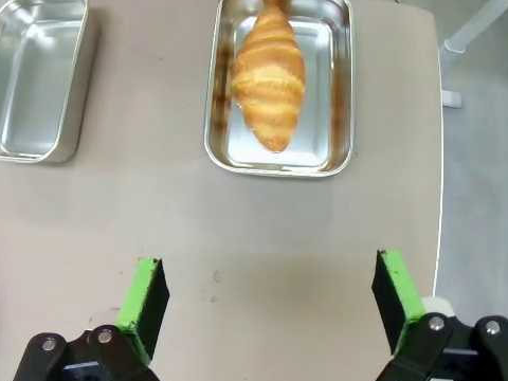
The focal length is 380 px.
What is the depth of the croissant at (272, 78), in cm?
34.8
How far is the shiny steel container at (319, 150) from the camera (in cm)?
34.0
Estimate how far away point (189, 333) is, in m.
0.343
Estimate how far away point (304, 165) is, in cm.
36.6
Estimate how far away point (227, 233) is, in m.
0.358
